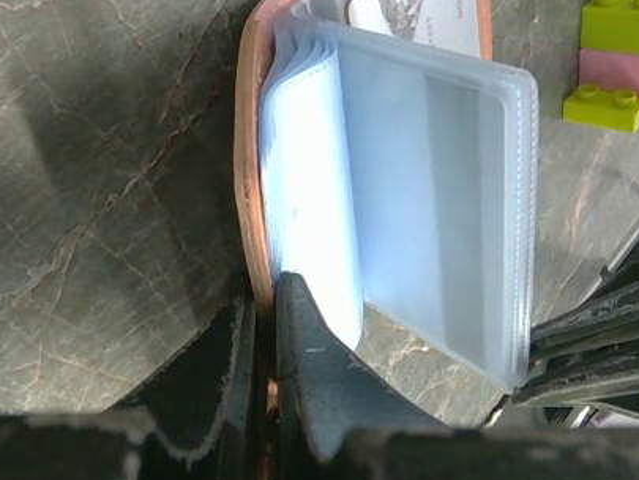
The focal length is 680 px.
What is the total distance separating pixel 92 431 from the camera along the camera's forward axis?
3.4 centimetres

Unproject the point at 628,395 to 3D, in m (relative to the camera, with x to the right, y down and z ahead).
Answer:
(0.086, 0.043, 0.198)

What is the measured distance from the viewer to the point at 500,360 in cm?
17.0

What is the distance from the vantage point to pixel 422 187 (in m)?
0.15

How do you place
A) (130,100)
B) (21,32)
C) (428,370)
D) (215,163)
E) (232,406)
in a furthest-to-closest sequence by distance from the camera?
(428,370) > (215,163) > (130,100) > (21,32) > (232,406)

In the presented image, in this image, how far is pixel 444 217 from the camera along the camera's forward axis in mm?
155

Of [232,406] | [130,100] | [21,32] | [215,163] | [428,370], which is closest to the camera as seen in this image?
[232,406]

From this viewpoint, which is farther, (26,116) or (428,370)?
(428,370)

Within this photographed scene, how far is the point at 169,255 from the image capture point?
160mm

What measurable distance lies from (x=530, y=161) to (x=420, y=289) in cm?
4.8

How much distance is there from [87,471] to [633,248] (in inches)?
19.94

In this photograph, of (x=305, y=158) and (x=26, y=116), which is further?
(x=305, y=158)

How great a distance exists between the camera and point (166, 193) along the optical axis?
0.15 meters

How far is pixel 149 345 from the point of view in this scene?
16.4cm

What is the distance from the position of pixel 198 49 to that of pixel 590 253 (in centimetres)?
33.0

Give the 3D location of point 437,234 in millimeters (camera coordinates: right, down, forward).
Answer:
(27, -1, 159)

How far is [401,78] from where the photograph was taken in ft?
0.47

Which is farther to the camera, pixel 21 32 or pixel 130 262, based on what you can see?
pixel 130 262

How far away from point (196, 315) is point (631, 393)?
0.12 m

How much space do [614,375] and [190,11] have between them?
13.1cm

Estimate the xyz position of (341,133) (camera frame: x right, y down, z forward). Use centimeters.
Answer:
(0.5, -2.5, 15.7)

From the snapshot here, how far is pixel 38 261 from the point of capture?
0.13 m

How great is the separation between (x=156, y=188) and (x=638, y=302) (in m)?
0.12
